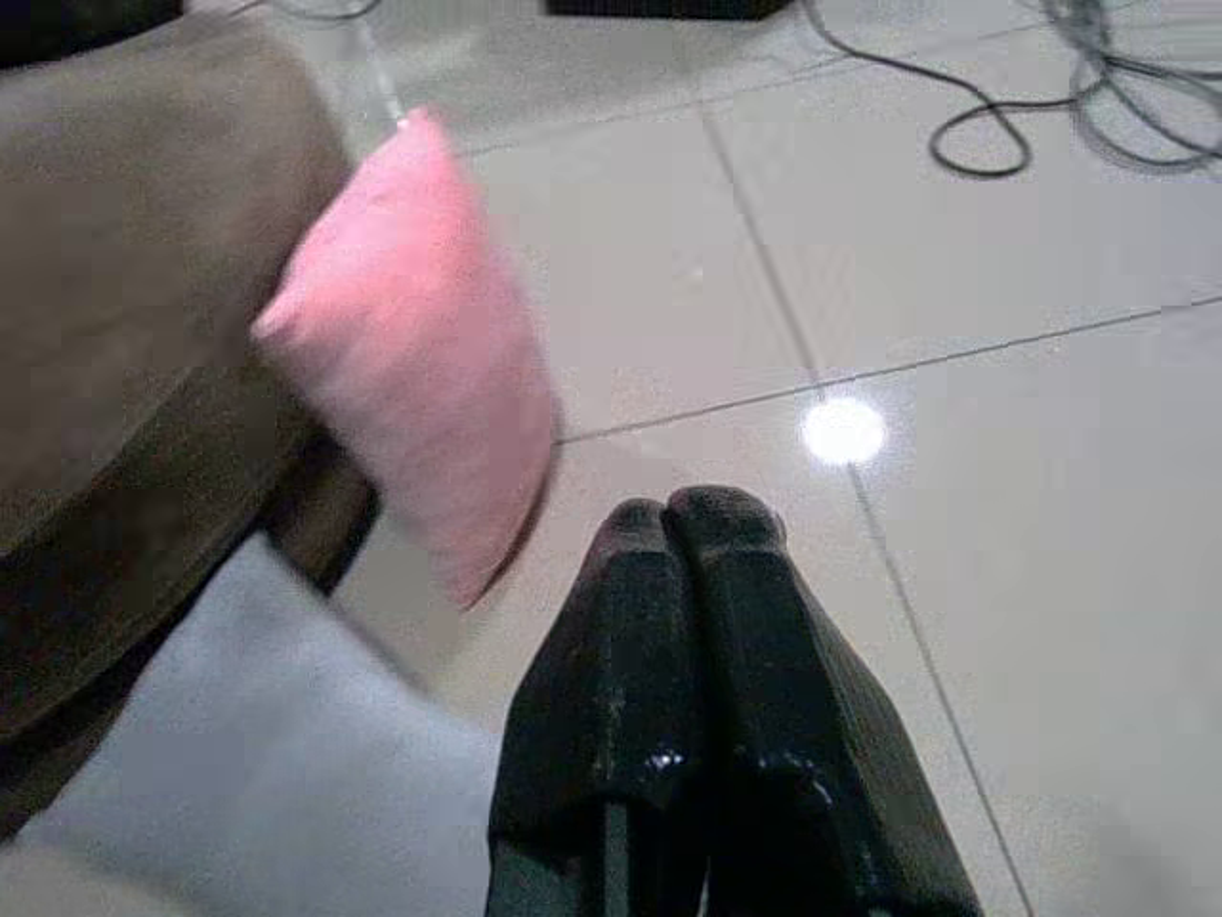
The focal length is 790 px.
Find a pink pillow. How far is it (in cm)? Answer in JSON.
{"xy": [396, 323], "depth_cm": 56.0}
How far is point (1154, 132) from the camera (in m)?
0.99
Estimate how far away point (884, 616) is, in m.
0.73
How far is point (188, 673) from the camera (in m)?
0.59
